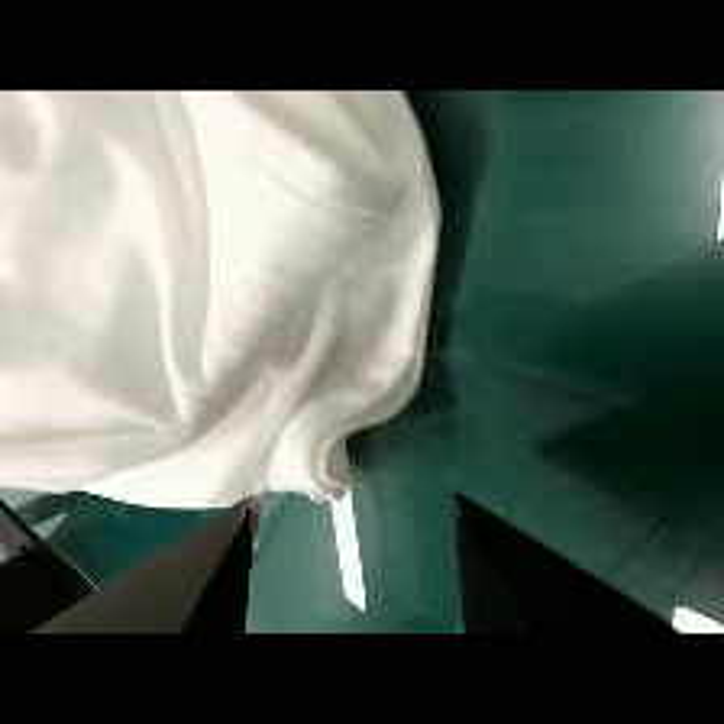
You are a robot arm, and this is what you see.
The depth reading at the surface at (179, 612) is 4.6 inches.
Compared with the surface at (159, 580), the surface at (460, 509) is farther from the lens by 1.7 inches.
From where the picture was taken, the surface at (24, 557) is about 24.6 inches away.
